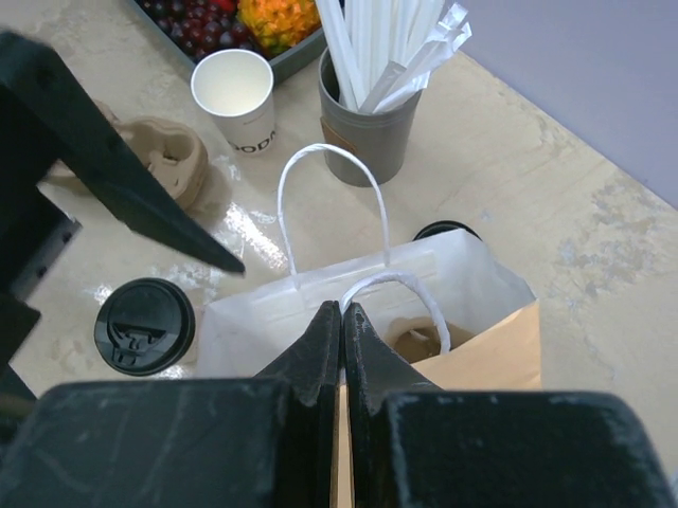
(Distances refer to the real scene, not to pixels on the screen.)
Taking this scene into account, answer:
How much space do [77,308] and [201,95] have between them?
0.291 meters

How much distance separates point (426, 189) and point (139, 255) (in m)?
0.369

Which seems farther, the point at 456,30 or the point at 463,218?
the point at 463,218

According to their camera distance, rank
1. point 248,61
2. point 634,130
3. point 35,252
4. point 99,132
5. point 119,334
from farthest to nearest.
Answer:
point 634,130
point 248,61
point 119,334
point 35,252
point 99,132

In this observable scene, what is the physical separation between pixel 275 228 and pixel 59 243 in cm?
32.6

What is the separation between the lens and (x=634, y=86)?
0.462 metres

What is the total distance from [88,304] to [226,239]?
179mm

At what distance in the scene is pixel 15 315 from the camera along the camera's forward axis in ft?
0.597

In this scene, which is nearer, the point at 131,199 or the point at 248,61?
the point at 131,199

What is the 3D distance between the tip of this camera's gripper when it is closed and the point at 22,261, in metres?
0.152

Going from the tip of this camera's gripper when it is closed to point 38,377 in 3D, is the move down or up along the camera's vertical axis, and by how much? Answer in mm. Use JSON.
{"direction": "down", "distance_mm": 116}

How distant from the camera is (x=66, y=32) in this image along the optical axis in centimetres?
59.8

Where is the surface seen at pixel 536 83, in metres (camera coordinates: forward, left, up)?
(0.550, -0.252, 0.237)

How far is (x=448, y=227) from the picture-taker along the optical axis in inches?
20.04

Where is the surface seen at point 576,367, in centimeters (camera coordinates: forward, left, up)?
(48.0, -26.7, -12.5)

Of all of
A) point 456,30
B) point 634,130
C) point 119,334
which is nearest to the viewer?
point 456,30

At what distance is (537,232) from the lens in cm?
52.4

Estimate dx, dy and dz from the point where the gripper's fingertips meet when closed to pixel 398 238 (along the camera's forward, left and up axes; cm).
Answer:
(37.1, -6.5, 4.5)

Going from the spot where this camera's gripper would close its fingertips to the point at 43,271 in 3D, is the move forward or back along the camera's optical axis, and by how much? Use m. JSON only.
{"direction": "forward", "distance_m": 0.047}

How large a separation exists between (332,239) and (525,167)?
0.900 feet

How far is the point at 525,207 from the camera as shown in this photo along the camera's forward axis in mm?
533

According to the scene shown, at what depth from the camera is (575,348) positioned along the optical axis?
486 millimetres

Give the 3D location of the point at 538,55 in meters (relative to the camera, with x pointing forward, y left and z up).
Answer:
(0.518, -0.240, 0.258)

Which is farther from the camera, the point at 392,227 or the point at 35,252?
the point at 392,227

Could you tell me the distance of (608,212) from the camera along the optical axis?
532 millimetres

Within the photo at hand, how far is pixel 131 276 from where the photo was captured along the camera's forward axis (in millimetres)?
503

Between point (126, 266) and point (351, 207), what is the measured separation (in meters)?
0.286
